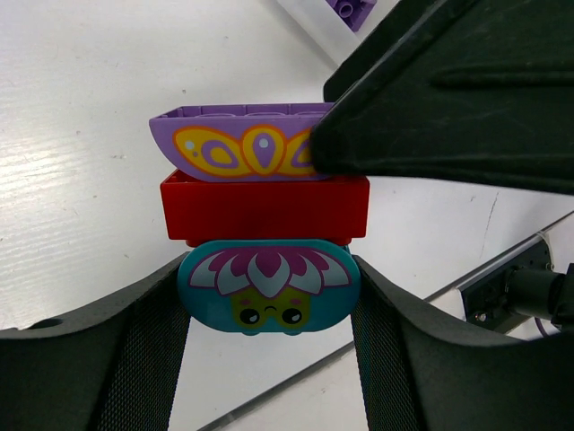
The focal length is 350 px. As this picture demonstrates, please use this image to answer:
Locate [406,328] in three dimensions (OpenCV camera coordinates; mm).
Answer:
(26, 24, 76)

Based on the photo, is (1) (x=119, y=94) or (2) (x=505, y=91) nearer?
(2) (x=505, y=91)

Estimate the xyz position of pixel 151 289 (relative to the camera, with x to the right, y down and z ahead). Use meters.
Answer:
(-0.038, 0.020, 0.100)

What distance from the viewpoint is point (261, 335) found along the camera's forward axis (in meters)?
0.328

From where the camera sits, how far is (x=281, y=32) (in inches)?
13.13

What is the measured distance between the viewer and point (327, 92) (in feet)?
0.531

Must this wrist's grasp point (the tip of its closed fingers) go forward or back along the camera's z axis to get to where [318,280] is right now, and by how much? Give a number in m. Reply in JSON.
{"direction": "back", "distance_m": 0.032}

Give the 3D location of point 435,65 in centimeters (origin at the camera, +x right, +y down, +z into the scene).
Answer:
(3.3, -3.3, 7.6)

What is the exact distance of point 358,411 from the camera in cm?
37.4

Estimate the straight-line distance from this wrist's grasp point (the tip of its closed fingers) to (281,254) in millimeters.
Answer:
37

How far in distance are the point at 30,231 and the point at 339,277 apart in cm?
23.8

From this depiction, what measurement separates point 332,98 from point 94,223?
0.674ft

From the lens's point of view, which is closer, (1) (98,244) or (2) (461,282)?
(1) (98,244)

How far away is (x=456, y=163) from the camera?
3.24 inches

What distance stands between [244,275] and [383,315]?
4.6cm

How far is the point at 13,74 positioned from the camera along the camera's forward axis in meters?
0.242

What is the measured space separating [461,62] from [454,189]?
411 mm

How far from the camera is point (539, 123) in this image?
2.92 inches

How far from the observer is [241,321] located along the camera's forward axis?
123 mm

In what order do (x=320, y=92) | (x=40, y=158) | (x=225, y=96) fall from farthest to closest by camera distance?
(x=320, y=92) > (x=225, y=96) > (x=40, y=158)

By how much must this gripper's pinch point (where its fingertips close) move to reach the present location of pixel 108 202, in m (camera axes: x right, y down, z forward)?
(-0.131, -0.029, 0.120)

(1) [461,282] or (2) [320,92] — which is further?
(1) [461,282]

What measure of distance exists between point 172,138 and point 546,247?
61.1 cm

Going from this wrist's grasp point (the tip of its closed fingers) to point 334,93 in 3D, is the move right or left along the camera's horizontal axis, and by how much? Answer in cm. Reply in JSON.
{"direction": "right", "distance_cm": 2.8}

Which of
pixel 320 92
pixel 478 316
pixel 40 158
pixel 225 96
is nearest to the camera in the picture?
pixel 40 158

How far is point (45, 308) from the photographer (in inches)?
9.91

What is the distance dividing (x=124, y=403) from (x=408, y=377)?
2.59 inches
